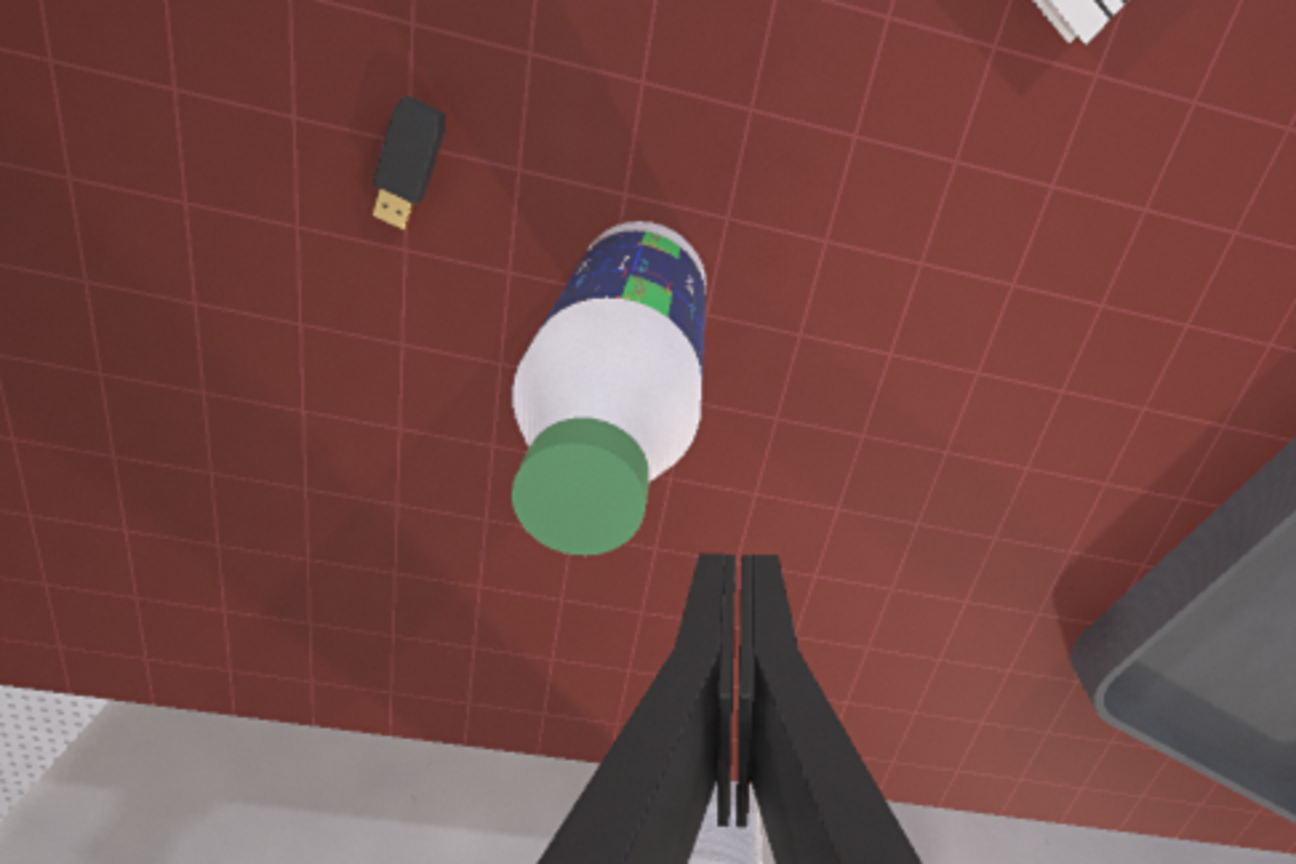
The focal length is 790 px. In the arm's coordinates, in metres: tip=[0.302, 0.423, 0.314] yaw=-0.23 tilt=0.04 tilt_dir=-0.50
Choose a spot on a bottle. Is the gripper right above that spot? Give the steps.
Bottle: pixel (609, 388)
Spot straight below the gripper: (726, 254)
Offset right in the picture ~ -0.030 m
Offset up in the picture ~ 0.002 m
Picture right, in the arm's axes = (cos(yaw), sin(yaw)) = (cos(-0.23), sin(-0.23)) = (0.974, -0.228)
Picture up, in the arm's axes = (-sin(yaw), cos(yaw)) = (0.228, 0.974)
Move = offset right * picture right + offset up * picture up = -0.030 * (0.974, -0.228) + 0.002 * (0.228, 0.974) = (-0.029, 0.009) m
Goal = tip + move = (0.302, 0.423) + (-0.029, 0.009) = (0.273, 0.432) m
Distance to move = sqrt((-0.029)**2 + 0.009**2) = 0.030 m
Lined up (within 0.02 m)? 0.030 >= 0.02, so no
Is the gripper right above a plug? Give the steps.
Plug: pixel (406, 158)
Spot straight below the gripper: (726, 254)
Offset right in the picture ~ -0.119 m
Offset up in the picture ~ 0.036 m
Picture right, in the arm's axes = (cos(yaw), sin(yaw)) = (cos(-0.23), sin(-0.23)) = (0.974, -0.228)
Picture up, in the arm's axes = (-sin(yaw), cos(yaw)) = (0.228, 0.974)
Move = offset right * picture right + offset up * picture up = -0.119 * (0.974, -0.228) + 0.036 * (0.228, 0.974) = (-0.108, 0.062) m
Goal = tip + move = (0.302, 0.423) + (-0.108, 0.062) = (0.194, 0.485) m
Distance to move = sqrt((-0.108)**2 + 0.062**2) = 0.125 m
Lined up (within 0.02 m)? 0.125 >= 0.02, so no
